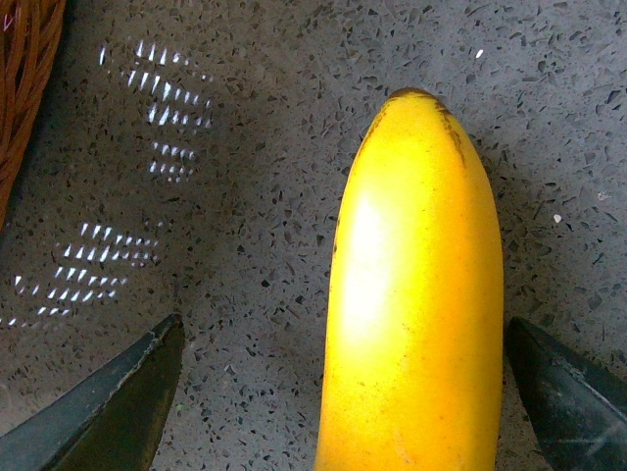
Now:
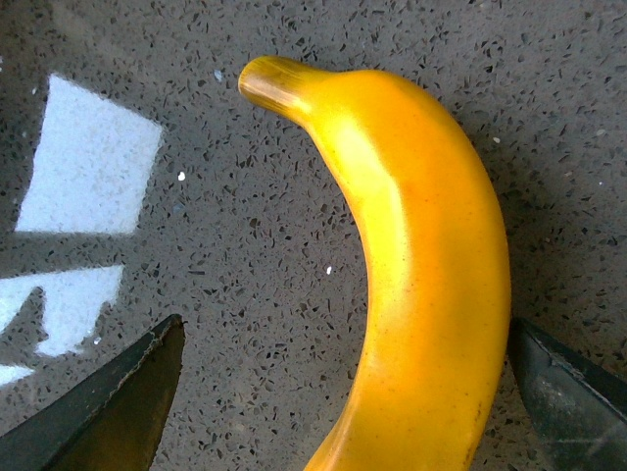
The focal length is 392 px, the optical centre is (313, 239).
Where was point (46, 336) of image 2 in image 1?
out of view
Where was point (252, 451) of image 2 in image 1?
out of view
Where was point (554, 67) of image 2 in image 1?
out of view
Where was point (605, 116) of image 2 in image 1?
out of view
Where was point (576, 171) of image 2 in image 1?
out of view
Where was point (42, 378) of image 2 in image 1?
out of view
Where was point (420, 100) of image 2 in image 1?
moved
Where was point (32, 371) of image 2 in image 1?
out of view
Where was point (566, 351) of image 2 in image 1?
on the gripper
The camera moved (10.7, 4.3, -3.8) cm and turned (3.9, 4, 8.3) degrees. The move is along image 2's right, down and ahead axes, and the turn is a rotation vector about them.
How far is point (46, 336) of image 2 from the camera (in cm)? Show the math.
Match in image 1: out of view, so can't triangulate
Estimated depth ≈ 15.0 cm
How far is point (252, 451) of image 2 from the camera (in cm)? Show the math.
Match in image 1: out of view, so can't triangulate
Estimated depth ≈ 13.6 cm
